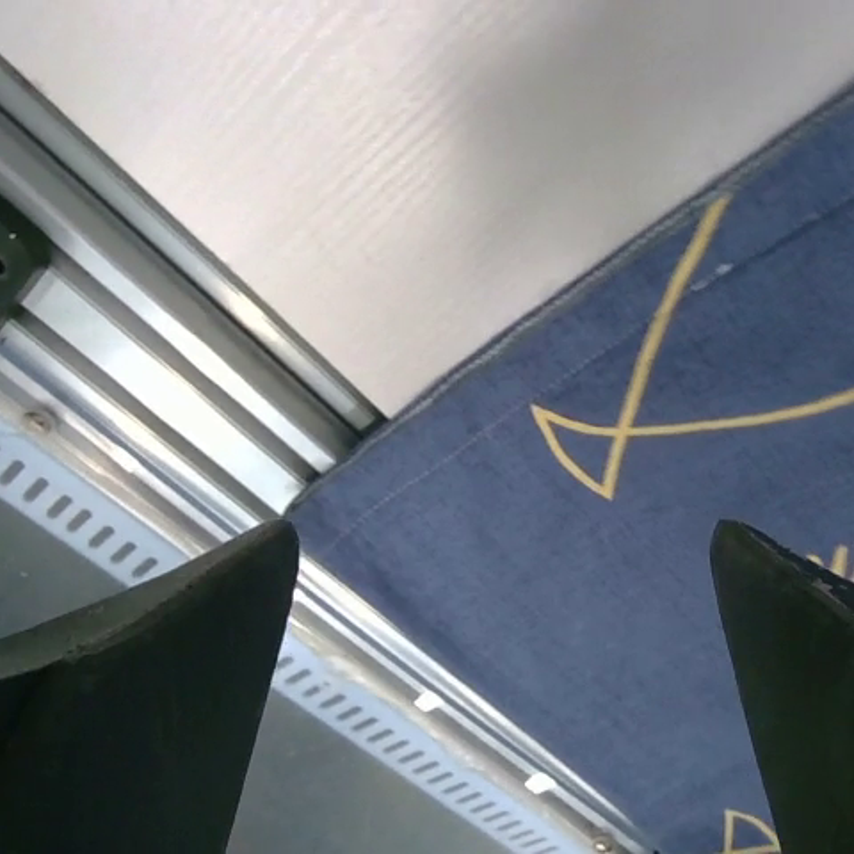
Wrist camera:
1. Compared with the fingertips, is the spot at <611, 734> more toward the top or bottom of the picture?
bottom
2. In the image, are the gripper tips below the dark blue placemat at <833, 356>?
yes
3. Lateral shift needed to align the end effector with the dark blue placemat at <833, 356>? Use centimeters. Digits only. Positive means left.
-10.4
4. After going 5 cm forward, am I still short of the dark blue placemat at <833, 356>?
yes
